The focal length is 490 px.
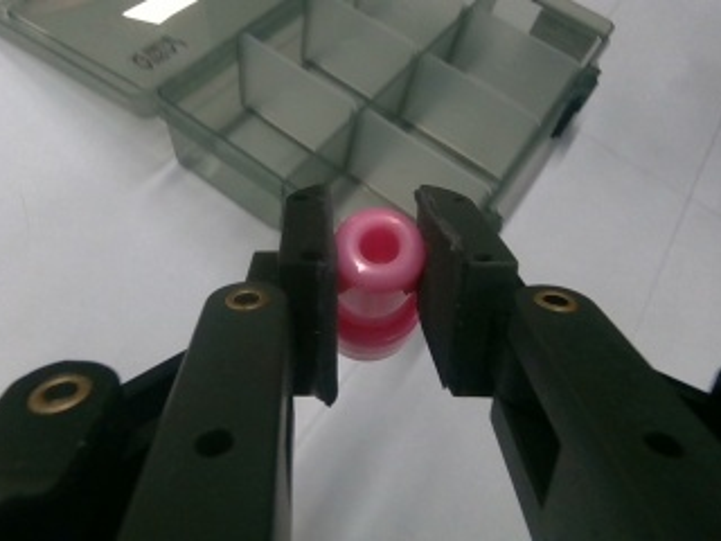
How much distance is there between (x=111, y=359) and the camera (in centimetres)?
17.5

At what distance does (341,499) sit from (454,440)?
1.85 inches

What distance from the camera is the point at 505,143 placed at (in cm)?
22.6

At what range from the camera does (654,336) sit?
0.728 feet

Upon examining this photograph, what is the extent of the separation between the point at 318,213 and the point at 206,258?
11.6cm

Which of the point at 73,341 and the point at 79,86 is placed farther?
the point at 79,86

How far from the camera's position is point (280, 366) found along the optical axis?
0.06m

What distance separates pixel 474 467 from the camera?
0.18 metres

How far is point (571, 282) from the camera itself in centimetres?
22.7

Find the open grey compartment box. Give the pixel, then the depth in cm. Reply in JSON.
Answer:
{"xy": [339, 102], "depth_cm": 20.0}

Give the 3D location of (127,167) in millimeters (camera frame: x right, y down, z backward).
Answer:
(-105, -46, -215)

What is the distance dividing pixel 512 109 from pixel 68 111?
0.20 metres

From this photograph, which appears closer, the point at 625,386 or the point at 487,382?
the point at 625,386

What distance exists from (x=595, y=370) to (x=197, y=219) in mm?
179

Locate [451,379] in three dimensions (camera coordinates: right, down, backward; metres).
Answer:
(0.017, 0.020, -0.092)

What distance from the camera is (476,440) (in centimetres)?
18.5

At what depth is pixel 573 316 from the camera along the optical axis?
7.6 cm

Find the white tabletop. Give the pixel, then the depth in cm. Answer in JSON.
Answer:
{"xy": [34, 260], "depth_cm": 18.8}

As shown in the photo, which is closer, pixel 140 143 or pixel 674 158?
pixel 140 143
